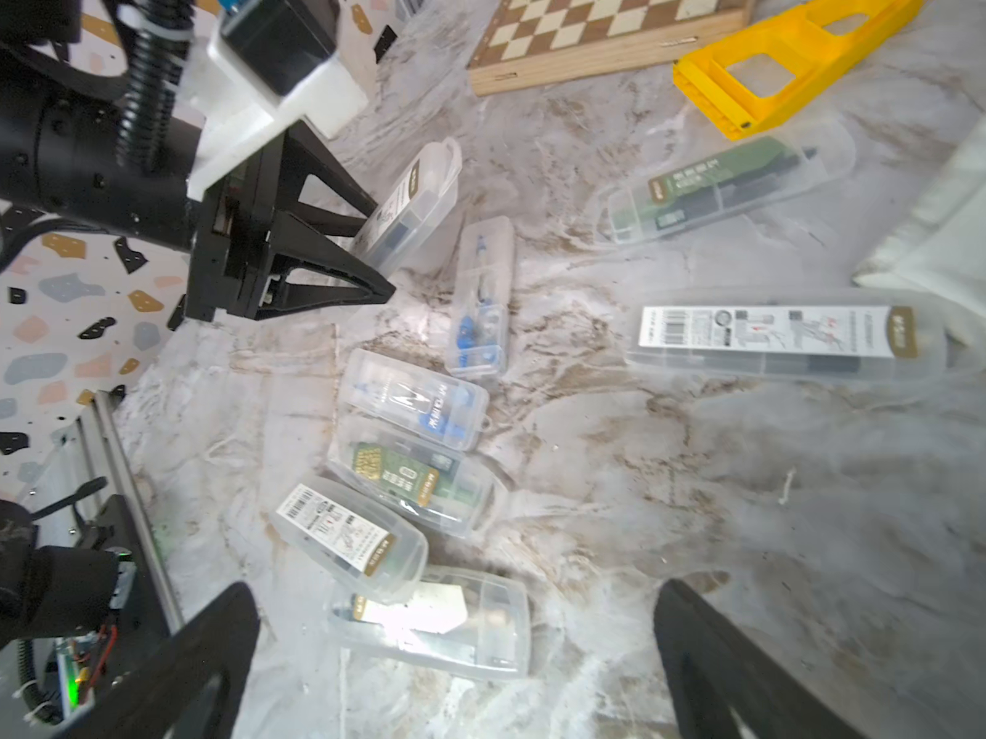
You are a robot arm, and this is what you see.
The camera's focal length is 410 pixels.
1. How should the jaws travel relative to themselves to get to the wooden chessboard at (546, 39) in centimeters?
7.7 right, 16.8 up, 39.7 forward
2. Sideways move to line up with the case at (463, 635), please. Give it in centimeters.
0.2 right
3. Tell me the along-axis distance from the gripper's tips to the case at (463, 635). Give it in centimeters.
7.0
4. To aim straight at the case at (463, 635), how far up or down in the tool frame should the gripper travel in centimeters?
12.3 down
